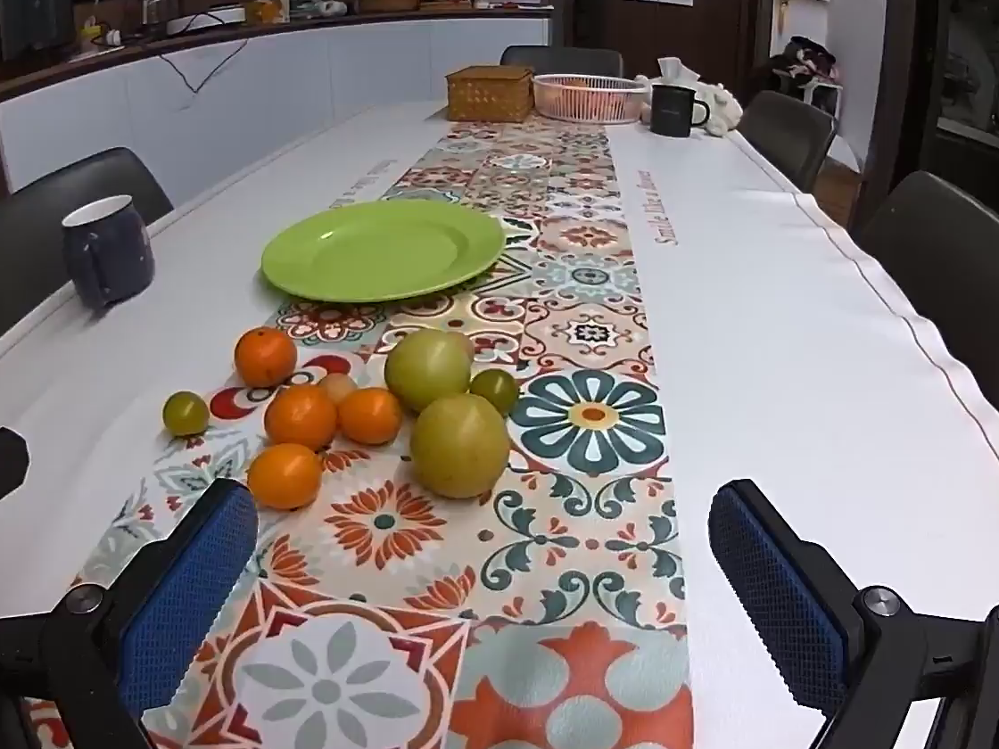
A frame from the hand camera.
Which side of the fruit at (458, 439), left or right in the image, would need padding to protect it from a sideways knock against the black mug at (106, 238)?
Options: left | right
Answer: left
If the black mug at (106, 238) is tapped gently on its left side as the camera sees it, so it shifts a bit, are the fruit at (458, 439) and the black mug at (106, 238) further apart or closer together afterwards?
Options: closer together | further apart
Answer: closer together
